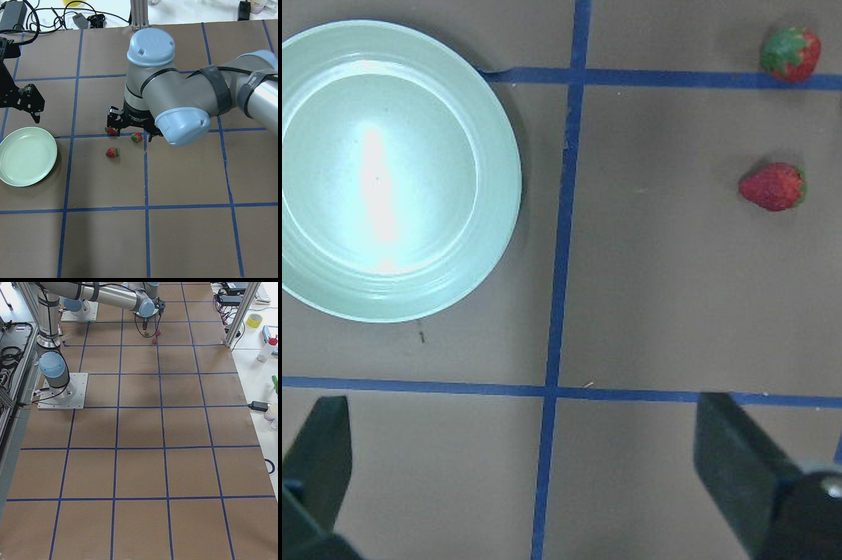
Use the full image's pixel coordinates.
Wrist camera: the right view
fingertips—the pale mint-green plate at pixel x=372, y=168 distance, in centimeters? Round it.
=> 27 cm.
